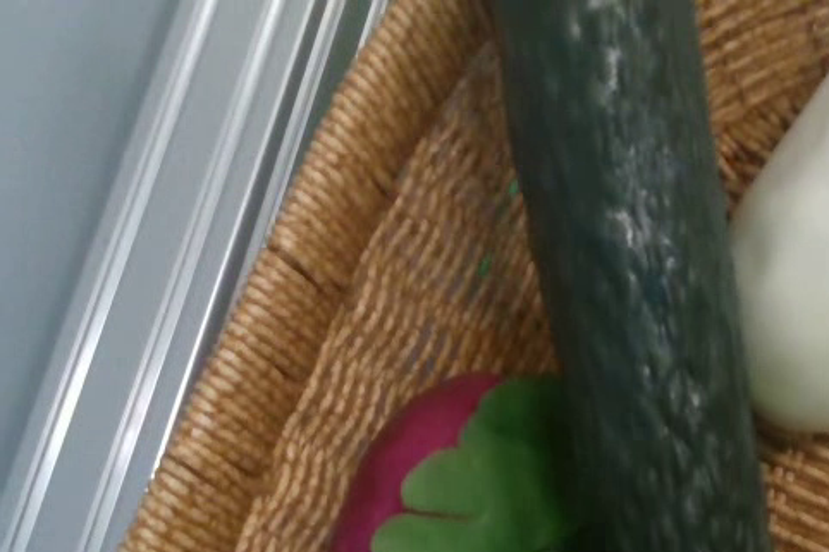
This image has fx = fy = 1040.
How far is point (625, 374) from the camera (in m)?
0.185
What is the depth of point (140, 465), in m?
0.362
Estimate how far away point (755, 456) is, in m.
0.196
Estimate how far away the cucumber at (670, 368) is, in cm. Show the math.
Actual size ≈ 3.3 cm
Opposite edges: (567, 386), (742, 357)
Apparent size = sqrt((742 - 567)^2 + (386 - 357)^2) = 177 px
Distance from the camera = focal length * actual size / apparent size = 1040 * 3.3 / 177 = 19.4 cm
